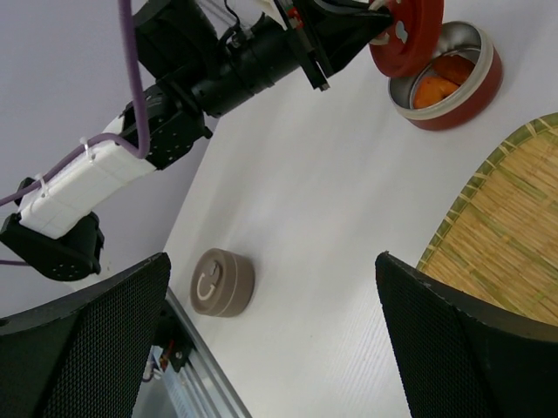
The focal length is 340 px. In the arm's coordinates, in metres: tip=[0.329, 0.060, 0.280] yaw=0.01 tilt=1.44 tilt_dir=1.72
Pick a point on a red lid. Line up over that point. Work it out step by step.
Red lid: pixel (411, 38)
Going straight down, the gripper lands at: (485, 332)
Offset right in the image ≈ 0.046 m (as if seen from straight overhead; perspective puts the point's pixel left of the landing spot)
Offset up in the image ≈ 0.249 m
Image right, in the arm's axes = (cos(yaw), sin(yaw)) = (cos(0.01), sin(0.01)) = (1.000, 0.010)
Image up, in the arm's axes = (-sin(yaw), cos(yaw)) = (-0.010, 1.000)
Move = offset right × image right + offset up × image up = 0.046 × (1.000, 0.010) + 0.249 × (-0.010, 1.000) = (0.044, 0.249) m
Target = tip + move = (0.329, 0.060) + (0.044, 0.249) = (0.373, 0.309) m
Distance to move = √(0.044² + 0.249²) = 0.253 m
Lined up to begin with (within 0.02 m)? 0.253 ≥ 0.02, so no
